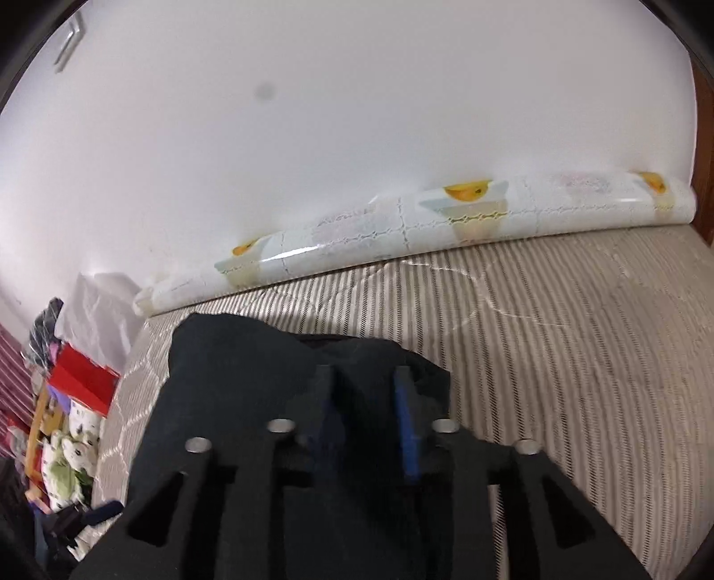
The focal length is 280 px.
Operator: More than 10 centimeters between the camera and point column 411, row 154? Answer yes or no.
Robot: yes
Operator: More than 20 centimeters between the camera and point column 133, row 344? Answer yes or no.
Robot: yes
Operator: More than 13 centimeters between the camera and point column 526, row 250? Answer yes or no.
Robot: yes
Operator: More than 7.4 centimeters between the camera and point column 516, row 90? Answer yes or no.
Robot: yes
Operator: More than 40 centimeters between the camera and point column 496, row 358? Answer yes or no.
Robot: no
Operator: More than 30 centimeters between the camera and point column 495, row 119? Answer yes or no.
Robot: no
